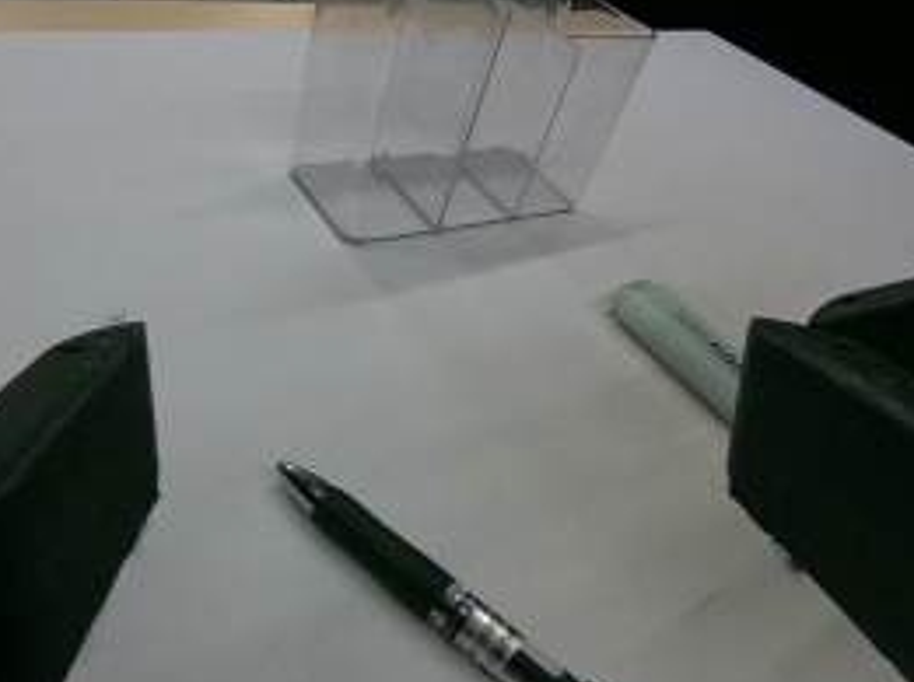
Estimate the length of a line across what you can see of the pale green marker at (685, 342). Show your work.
Actual size ≈ 2.3 cm
Opposite edges: (665, 365), (706, 321)
Apparent size = sqrt((706 - 665)^2 + (365 - 321)^2) = 60 px
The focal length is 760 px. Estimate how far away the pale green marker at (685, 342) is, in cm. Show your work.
Depth = focal length * actual size / apparent size = 760 * 2.3 / 60 = 29.1 cm
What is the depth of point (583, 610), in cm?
19.6
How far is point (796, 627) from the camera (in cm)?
20.6
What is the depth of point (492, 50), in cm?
26.5
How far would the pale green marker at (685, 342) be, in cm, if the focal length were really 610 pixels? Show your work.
Depth = focal length * actual size / apparent size = 610 * 2.3 / 60 = 23.4 cm
